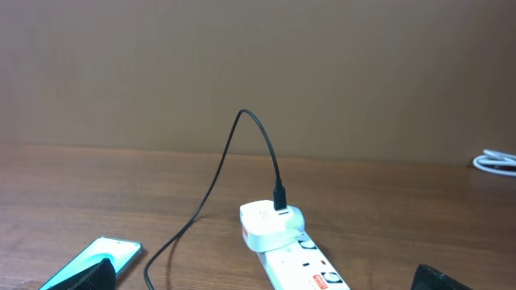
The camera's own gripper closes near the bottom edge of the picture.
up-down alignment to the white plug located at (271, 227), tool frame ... Down: 13.0 cm.
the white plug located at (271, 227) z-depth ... 33.6 cm.
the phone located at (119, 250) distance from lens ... 37.1 cm.
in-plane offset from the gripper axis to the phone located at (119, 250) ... Left: 17.6 cm, down: 17.6 cm.
